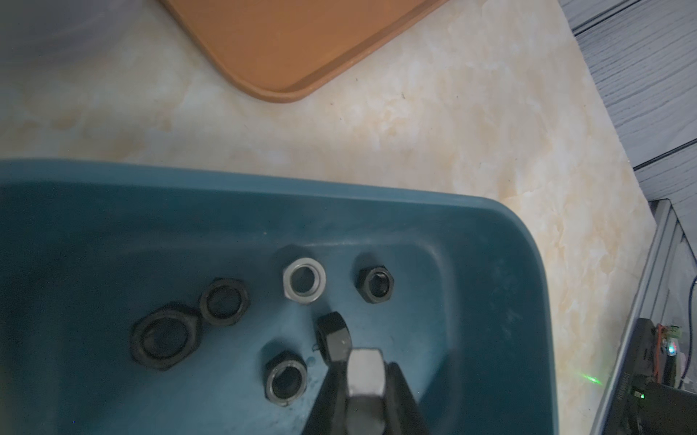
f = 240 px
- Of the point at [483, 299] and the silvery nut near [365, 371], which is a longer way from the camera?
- the point at [483, 299]
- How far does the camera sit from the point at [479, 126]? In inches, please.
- 8.6 inches
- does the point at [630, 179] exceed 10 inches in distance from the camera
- yes
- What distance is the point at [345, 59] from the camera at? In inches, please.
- 6.2 inches
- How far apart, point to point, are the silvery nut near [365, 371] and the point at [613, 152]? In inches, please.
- 17.9 inches
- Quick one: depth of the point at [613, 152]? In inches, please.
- 13.1 inches
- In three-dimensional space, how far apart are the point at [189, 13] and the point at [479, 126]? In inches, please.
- 8.5 inches
